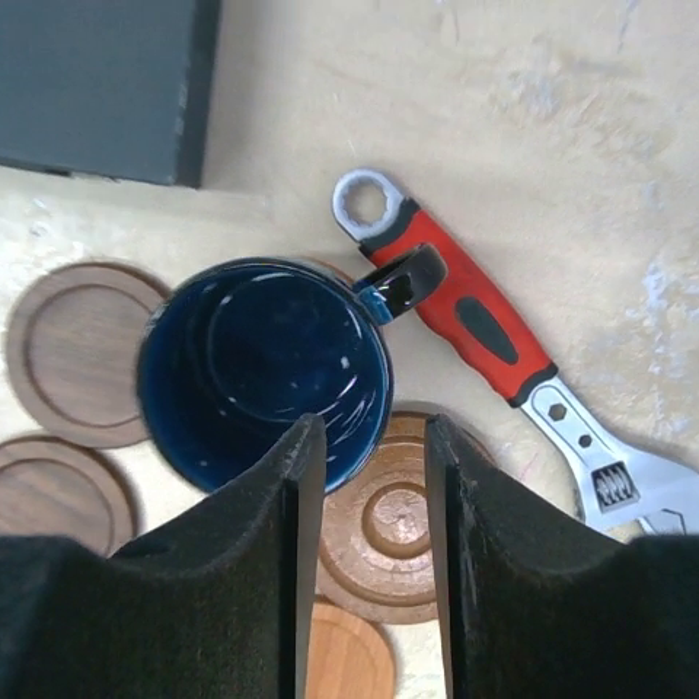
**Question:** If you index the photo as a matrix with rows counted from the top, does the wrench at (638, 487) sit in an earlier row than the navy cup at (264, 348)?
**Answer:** no

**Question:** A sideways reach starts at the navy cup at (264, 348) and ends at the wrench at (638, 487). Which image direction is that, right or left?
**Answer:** right

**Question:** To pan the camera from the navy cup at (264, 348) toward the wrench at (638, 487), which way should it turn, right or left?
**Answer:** right

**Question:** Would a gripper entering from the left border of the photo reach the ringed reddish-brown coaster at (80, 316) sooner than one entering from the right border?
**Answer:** yes

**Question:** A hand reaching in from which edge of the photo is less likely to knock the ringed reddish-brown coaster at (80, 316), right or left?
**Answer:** right

